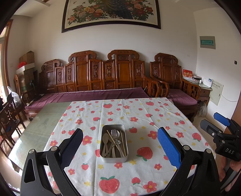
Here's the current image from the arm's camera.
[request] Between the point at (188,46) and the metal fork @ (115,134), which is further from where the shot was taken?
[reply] The point at (188,46), I'd say.
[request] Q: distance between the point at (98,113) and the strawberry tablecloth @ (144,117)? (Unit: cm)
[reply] roughly 35.0cm
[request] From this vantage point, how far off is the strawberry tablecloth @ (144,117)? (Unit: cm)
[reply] The depth is 64.8cm.
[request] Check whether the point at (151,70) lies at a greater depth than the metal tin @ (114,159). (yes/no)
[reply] yes
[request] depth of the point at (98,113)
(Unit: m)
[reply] About 0.693m from the camera.
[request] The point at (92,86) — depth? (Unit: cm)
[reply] Depth: 148.5cm.
